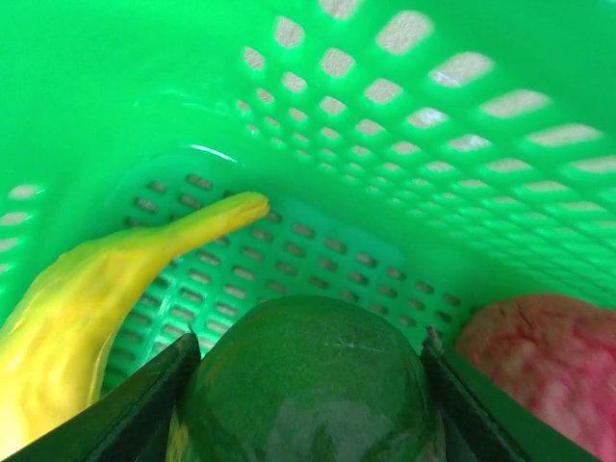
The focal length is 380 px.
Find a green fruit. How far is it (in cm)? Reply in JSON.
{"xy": [313, 379], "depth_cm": 7.1}
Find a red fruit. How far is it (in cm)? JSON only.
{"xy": [546, 346], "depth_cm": 8.8}
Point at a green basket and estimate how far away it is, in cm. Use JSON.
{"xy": [388, 223], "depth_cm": 12.0}
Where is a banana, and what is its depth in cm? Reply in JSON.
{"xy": [59, 334], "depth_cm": 8.7}
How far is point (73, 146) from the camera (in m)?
0.086
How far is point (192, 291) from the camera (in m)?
0.118
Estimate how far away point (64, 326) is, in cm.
8.7
